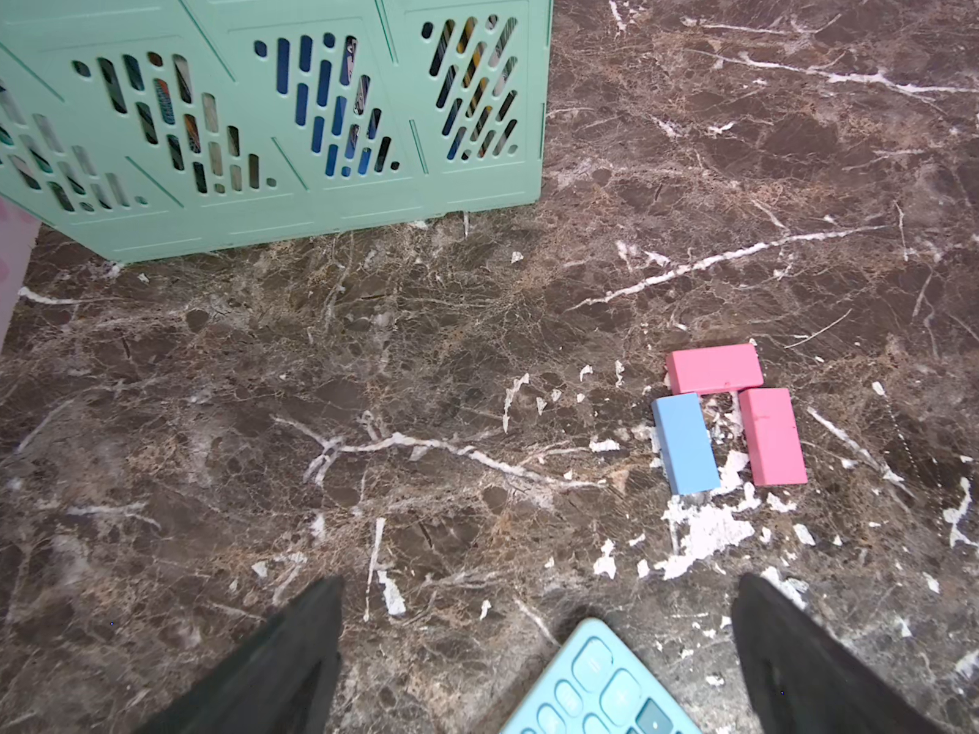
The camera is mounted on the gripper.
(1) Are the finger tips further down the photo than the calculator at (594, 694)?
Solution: No.
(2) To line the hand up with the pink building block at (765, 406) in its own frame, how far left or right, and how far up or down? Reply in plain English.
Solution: In the gripper's own frame, pointing the fingers straight at the pink building block at (765, 406) calls for a shift of 0.16 meters to the right and 0.06 meters down.
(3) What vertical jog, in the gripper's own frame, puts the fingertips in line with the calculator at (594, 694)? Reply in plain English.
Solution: Viewed through the wrist-mounted camera, the calculator at (594, 694) is displaced vertically from the gripper's boresight by 0.17 meters down.
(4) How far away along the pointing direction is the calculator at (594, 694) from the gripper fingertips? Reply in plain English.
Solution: The remaining forward travel before the fingers are even with the calculator at (594, 694) is 0.07 meters.
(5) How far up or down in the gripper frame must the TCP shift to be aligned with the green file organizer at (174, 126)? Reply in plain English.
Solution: From the hand camera's perspective, the green file organizer at (174, 126) is offset from the gripper centerline by 0.10 meters up.
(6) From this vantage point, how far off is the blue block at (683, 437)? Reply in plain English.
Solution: The distance from the camera to the blue block at (683, 437) is 0.27 meters.
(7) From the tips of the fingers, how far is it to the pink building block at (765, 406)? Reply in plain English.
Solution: The Euclidean distance from the gripper fingertips to the pink building block at (765, 406) is 0.24 meters.
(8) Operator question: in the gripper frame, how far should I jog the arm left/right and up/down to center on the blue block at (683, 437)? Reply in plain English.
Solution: To center the blue block at (683, 437) on the tool axis, the gripper moves 0.10 meters to the right and 0.07 meters down.
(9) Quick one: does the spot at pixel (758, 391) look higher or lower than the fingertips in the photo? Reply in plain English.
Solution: The spot at pixel (758, 391) is higher in the photo.
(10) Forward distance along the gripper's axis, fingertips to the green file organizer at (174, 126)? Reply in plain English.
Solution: The axial distance from the jaws to the green file organizer at (174, 126) is 0.19 meters.
